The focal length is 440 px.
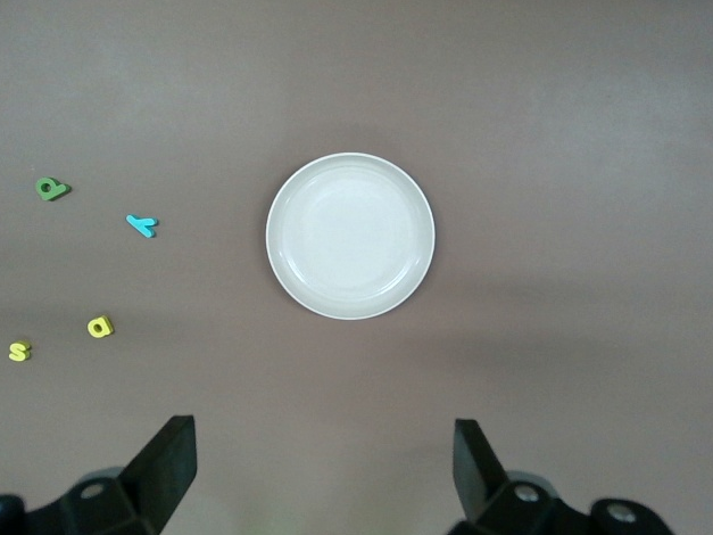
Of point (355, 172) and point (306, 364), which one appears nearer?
point (355, 172)

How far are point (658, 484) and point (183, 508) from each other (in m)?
0.683

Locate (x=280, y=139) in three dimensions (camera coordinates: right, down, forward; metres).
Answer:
(-0.089, -0.150, 0.517)

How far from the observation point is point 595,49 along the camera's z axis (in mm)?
502

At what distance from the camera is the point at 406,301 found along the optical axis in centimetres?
56.2

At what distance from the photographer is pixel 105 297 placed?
55.3 centimetres

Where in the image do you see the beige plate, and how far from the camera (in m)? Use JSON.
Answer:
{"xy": [350, 236], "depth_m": 0.539}

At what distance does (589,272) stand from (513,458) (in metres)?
0.278

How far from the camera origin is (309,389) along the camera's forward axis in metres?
0.586

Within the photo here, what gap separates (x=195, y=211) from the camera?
53.2 cm

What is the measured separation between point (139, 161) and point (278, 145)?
165mm

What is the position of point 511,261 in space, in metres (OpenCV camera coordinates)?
(0.195, -0.008, 0.554)

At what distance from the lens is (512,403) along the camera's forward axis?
595mm

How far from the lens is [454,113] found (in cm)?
51.4

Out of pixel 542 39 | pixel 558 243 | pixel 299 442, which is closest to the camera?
pixel 542 39

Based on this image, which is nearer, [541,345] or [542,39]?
[542,39]

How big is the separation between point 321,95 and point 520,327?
1.252ft

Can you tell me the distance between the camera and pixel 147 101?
1.653 feet
